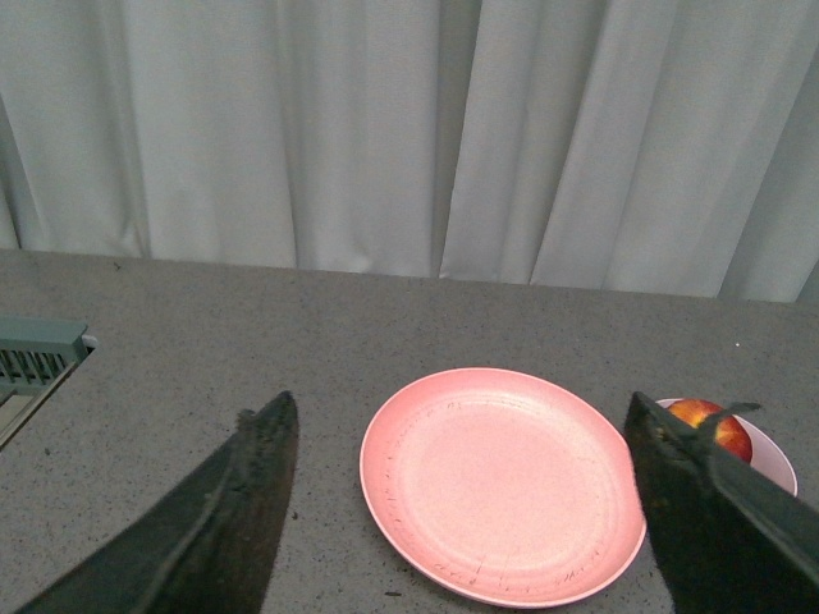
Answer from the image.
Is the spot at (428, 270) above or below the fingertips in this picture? In the picture, the spot at (428, 270) is above the fingertips.
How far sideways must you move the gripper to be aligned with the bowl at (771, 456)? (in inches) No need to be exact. My estimate is 11 in to the right.
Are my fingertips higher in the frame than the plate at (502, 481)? Yes.
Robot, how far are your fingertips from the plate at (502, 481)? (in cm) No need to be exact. Estimated at 35 cm.
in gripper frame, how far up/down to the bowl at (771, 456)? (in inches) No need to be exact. The up/down move of the end effector in its own frame that lines it up with the bowl at (771, 456) is 10 in down.
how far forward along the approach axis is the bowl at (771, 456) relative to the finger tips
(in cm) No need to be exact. Around 23 cm forward.
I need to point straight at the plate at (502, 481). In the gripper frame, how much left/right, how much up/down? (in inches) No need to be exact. It's 3 in to the right and 10 in down in the gripper's frame.
